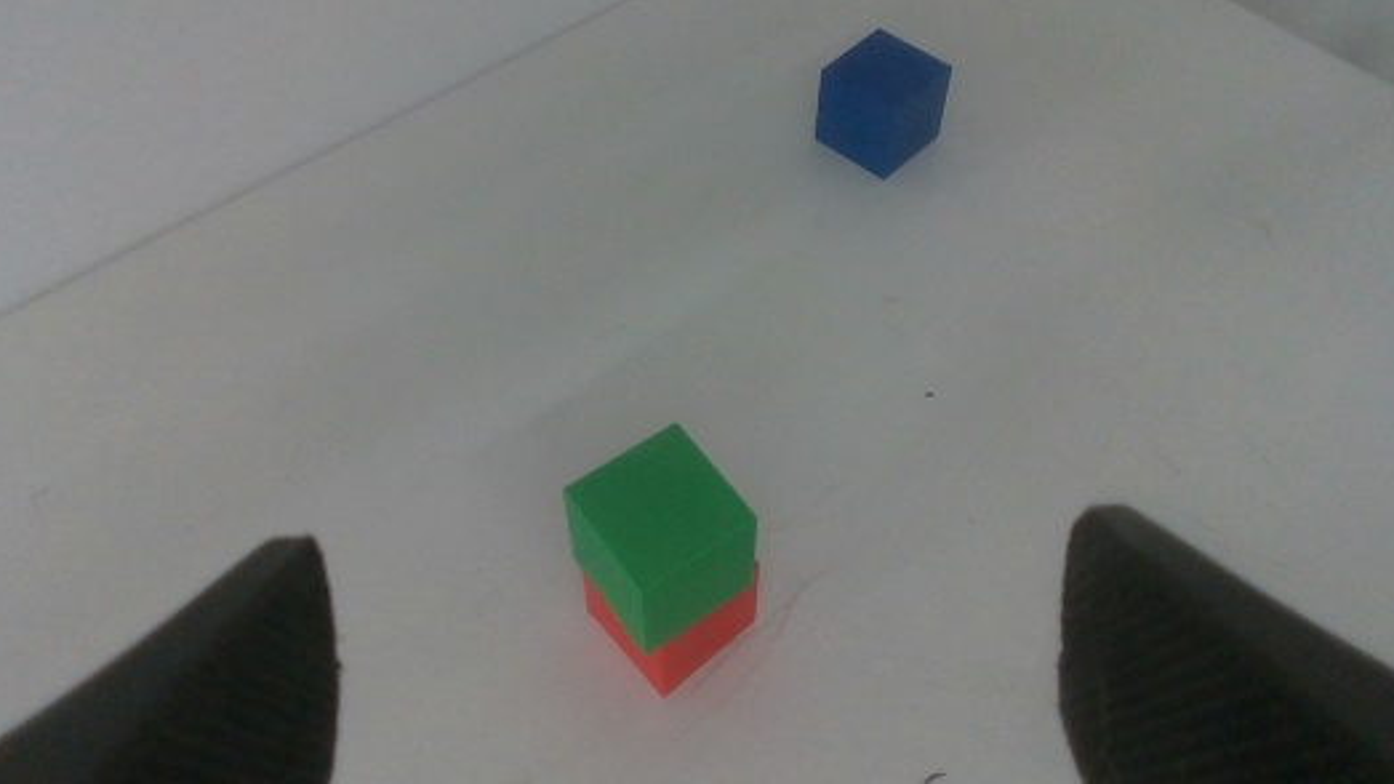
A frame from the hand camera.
Looking through the camera, the red cube at (673, 662) is about 46 centimetres away.
Side to side, the width of the blue cube at (886, 105) is about 7 centimetres.
The range from the camera to the blue cube at (886, 105) is 63 centimetres.
From the lens, the green cube at (657, 524) is about 42 centimetres away.
Between the green cube at (657, 524) and the red cube at (673, 662), the distance is 8 centimetres.
